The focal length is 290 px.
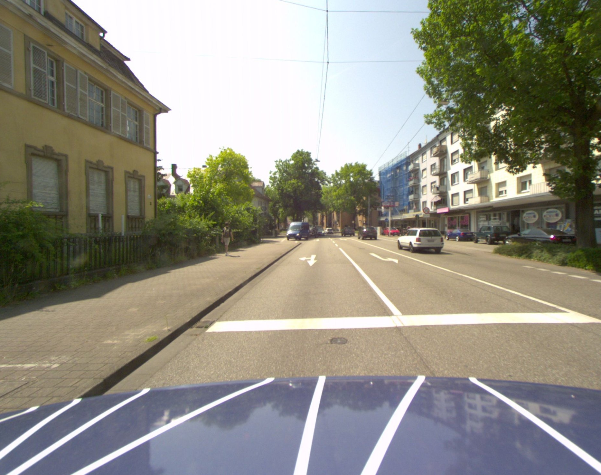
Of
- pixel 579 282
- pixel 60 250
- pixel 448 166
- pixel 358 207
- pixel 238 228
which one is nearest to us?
pixel 60 250

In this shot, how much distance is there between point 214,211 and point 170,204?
2.73 metres

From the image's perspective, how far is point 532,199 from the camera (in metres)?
20.3

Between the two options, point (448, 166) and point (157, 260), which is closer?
point (157, 260)

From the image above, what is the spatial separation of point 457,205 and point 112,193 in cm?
3814

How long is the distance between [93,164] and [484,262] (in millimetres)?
18653

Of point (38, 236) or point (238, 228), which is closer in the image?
point (38, 236)

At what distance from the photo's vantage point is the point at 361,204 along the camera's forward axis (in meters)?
75.6

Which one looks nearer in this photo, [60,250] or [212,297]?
[212,297]

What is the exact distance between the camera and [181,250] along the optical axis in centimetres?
1428

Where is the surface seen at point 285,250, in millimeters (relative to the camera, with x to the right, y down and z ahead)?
(-988, 919, 21217)

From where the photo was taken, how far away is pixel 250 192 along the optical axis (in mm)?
38732

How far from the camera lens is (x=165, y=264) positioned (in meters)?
11.9

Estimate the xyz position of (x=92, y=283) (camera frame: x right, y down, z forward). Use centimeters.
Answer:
(-562, 125, 851)

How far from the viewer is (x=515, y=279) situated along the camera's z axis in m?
9.23

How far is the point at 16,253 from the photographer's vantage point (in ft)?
21.9

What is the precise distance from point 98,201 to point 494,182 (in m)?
33.0

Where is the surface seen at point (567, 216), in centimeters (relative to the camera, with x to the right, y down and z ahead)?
(1895, -144, 1923)

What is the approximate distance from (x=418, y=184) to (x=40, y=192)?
174 feet

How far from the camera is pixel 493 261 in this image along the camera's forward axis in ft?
44.9

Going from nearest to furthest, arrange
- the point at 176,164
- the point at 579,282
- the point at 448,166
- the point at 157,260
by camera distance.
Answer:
the point at 579,282, the point at 157,260, the point at 448,166, the point at 176,164

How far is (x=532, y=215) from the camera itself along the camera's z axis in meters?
22.9

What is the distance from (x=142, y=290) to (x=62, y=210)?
22.3 feet
